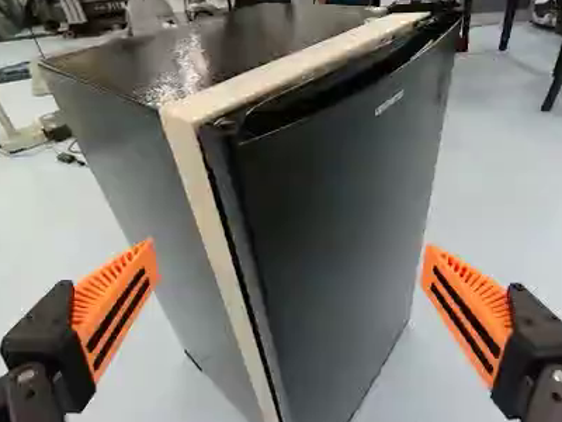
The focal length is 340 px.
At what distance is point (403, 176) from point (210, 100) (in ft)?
1.157

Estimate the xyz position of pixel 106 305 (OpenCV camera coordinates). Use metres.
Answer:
(-0.068, 0.037, 0.138)

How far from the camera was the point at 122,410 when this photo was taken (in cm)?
90.4

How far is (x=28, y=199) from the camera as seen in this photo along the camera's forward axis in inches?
67.46

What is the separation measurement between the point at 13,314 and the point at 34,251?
0.319 m

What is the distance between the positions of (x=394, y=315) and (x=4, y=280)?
4.525ft

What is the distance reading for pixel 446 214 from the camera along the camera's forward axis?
1.286 metres

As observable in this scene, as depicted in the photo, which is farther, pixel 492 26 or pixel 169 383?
pixel 492 26

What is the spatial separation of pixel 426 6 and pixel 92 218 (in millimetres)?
1542

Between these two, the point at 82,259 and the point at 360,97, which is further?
the point at 82,259

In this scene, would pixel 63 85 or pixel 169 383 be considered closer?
pixel 63 85

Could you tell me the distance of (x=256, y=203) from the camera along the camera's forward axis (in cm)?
28.3

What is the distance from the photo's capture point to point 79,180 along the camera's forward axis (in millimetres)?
1795

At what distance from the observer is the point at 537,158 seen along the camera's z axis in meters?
1.482

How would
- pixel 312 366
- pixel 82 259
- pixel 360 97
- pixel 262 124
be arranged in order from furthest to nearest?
pixel 82 259 > pixel 312 366 > pixel 360 97 > pixel 262 124

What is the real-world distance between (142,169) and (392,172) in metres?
0.330

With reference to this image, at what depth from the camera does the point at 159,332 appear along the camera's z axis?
1059mm

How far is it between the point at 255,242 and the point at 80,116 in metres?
0.311

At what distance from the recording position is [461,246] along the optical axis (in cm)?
115.8

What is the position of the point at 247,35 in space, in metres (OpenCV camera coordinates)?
(-0.046, -0.244, 0.447)

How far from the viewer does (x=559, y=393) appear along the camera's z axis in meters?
0.101

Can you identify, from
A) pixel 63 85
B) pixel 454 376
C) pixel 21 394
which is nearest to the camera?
pixel 21 394

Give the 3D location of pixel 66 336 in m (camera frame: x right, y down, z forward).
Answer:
(-0.072, 0.042, 0.120)
